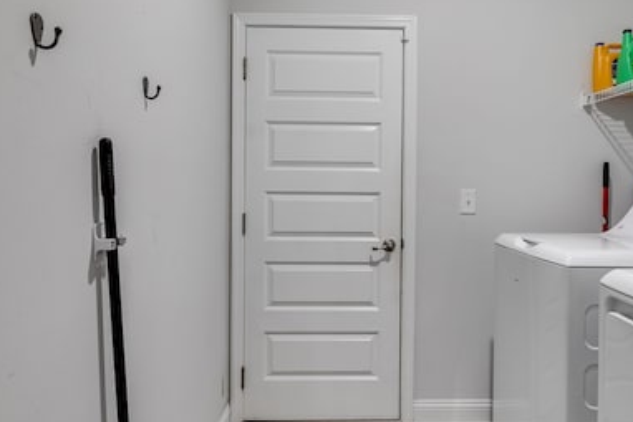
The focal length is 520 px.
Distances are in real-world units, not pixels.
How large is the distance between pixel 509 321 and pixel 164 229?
1.41 m

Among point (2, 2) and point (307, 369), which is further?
point (307, 369)

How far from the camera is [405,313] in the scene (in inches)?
103

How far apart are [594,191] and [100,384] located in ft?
7.73

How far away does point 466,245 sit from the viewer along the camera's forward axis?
2598mm

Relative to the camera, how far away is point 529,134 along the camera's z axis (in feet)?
8.37

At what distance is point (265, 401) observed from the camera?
268 centimetres

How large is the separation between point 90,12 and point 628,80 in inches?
85.3

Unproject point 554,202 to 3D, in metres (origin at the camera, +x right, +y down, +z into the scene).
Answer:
(1.20, -0.04, 2.56)

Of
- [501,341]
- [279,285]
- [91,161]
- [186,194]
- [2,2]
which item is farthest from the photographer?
[279,285]

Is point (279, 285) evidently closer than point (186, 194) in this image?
No

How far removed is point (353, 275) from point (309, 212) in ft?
1.28

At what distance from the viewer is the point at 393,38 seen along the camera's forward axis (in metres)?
2.54

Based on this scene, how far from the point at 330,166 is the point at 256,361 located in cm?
106

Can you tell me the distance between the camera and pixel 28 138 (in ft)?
3.00

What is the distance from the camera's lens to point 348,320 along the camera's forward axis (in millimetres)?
2643

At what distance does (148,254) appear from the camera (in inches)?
59.1

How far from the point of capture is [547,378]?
1776 millimetres

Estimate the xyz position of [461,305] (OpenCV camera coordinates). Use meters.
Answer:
(0.73, 0.47, 2.61)

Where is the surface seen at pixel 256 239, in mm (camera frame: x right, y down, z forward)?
(-301, 139, 2626)

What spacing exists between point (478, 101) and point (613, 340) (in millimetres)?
1549

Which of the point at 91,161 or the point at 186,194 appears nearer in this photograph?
the point at 91,161

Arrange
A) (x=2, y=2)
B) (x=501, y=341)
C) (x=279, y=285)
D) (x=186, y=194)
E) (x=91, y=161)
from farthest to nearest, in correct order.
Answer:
(x=279, y=285) → (x=501, y=341) → (x=186, y=194) → (x=91, y=161) → (x=2, y=2)
